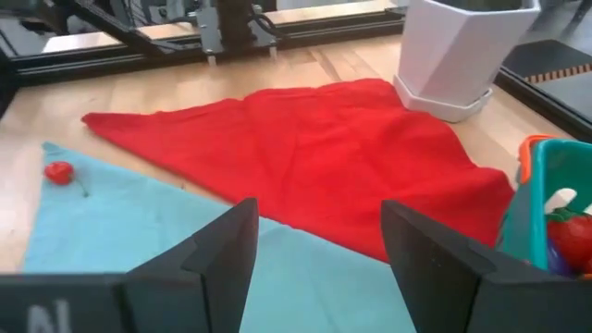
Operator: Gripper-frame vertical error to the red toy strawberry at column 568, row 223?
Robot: 75 mm down
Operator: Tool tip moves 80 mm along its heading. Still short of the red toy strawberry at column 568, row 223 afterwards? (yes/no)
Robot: Yes
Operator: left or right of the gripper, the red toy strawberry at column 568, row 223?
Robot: Right
